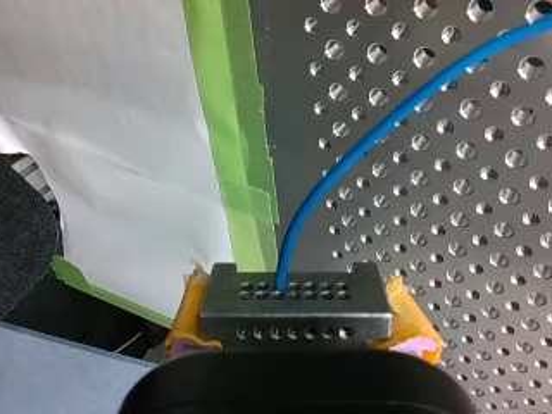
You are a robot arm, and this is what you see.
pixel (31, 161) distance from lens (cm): 53.8
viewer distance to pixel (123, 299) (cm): 56.9
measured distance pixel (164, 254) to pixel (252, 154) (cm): 18.4
